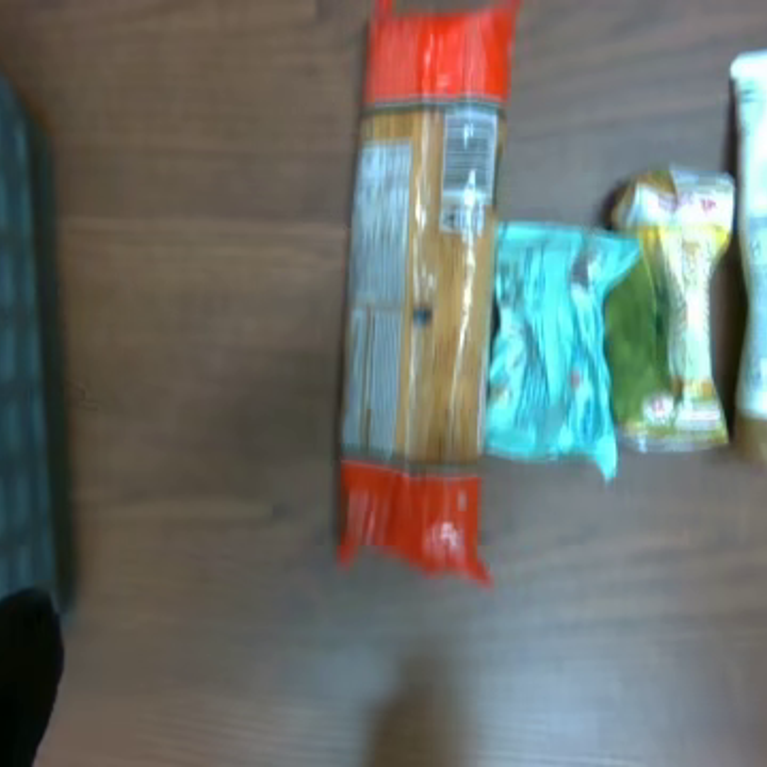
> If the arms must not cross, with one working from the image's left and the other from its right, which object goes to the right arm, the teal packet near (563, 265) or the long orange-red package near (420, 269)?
the teal packet
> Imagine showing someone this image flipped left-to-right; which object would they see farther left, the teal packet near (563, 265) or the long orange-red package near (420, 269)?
the teal packet
